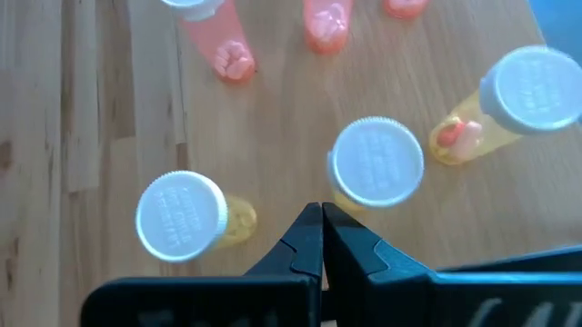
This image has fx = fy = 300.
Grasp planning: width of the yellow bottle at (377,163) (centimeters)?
Roughly 2.7cm

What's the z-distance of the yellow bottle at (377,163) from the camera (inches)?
Roughly 3.3in

